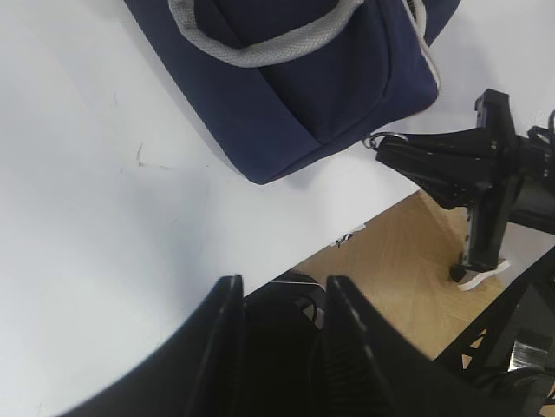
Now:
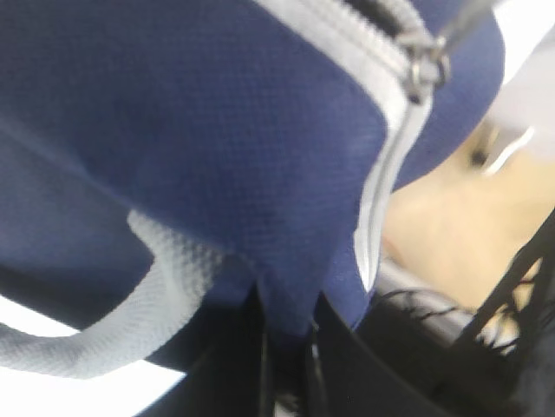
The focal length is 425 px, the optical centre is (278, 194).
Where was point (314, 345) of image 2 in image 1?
on the gripper
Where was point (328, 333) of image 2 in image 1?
on the gripper
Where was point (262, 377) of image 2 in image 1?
on the gripper
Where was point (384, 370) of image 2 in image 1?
on the gripper
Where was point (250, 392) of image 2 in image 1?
on the gripper
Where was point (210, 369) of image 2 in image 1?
on the gripper
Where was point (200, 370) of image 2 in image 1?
on the gripper
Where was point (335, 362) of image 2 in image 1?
on the gripper
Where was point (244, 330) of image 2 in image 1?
on the gripper
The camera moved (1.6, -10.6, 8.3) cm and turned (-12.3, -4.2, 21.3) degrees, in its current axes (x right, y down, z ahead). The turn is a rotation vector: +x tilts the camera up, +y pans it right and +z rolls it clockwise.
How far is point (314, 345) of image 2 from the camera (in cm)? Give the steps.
In image 1: it moves with the camera, so can't triangulate
Depth by eye ≈ 8.2 cm
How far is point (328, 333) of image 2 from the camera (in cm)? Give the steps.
In image 1: it moves with the camera, so can't triangulate
Depth by eye ≈ 8.6 cm
